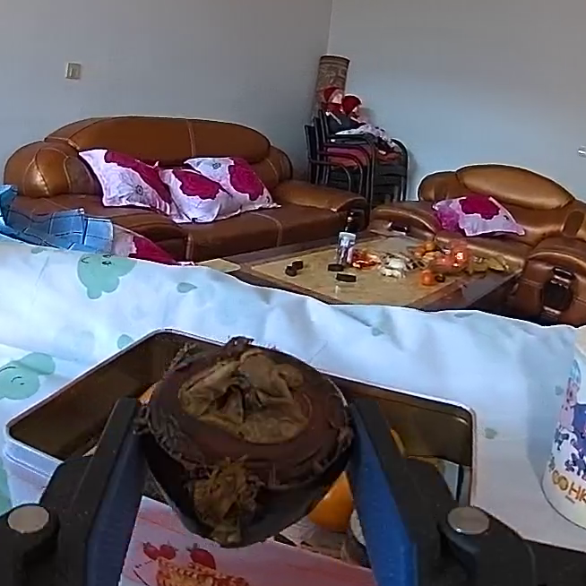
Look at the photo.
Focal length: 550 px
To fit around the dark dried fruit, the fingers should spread 1.6 in.
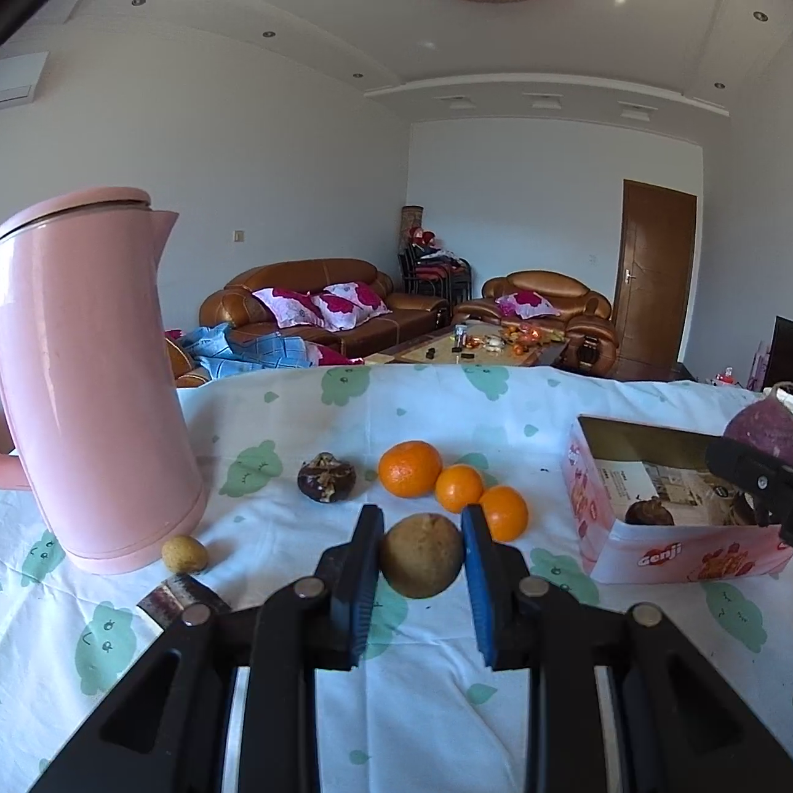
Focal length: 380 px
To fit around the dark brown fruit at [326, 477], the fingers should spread 1.6 in.
